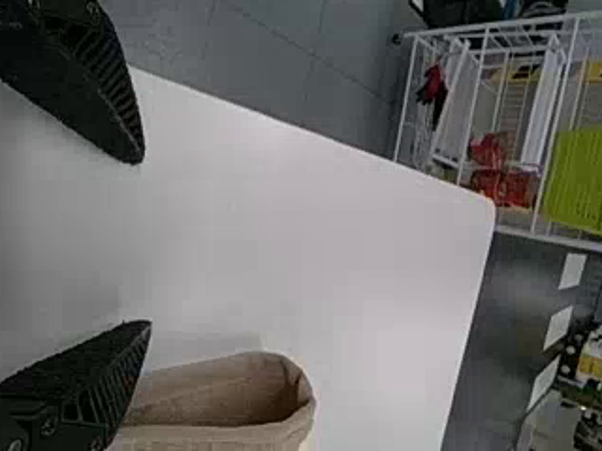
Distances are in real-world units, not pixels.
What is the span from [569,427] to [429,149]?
870.8 centimetres

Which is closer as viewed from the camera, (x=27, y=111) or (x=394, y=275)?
(x=27, y=111)

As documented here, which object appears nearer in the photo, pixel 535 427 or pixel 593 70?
pixel 593 70

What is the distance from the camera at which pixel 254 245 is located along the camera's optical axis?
0.753 ft

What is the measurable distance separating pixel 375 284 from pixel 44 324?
0.237 metres

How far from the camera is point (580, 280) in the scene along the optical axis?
6963 mm

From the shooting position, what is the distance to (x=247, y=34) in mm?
1122

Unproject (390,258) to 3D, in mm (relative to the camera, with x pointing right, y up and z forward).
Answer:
(76, -28, 343)

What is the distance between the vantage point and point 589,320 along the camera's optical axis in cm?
858.6

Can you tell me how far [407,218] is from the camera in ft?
1.148

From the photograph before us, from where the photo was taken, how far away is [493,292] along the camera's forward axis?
3.387 m

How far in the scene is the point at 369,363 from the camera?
14.01 inches

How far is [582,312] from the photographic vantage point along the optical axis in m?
7.763

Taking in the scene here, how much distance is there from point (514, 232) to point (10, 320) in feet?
4.645

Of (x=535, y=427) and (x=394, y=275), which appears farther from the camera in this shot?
(x=535, y=427)

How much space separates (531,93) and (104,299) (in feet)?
6.549

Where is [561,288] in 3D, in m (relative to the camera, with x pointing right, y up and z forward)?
(3.762, -0.911, 5.749)

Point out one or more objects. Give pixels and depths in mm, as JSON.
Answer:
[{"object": "towel", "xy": [222, 395], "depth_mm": 230}]
